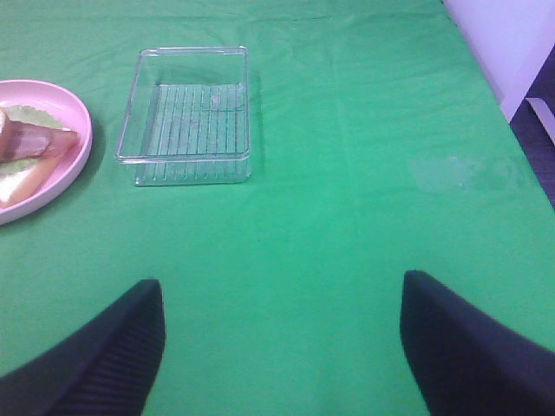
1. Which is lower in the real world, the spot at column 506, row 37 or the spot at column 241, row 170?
The spot at column 241, row 170
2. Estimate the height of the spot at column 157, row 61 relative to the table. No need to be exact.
1 in
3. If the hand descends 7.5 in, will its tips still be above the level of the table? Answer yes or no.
Yes
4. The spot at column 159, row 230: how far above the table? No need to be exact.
0 in
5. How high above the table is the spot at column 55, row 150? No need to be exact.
1 in
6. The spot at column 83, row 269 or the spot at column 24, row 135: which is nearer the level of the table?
The spot at column 83, row 269
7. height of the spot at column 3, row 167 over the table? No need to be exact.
1 in
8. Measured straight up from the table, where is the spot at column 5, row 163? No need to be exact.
1 in
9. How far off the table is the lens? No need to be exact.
14 in
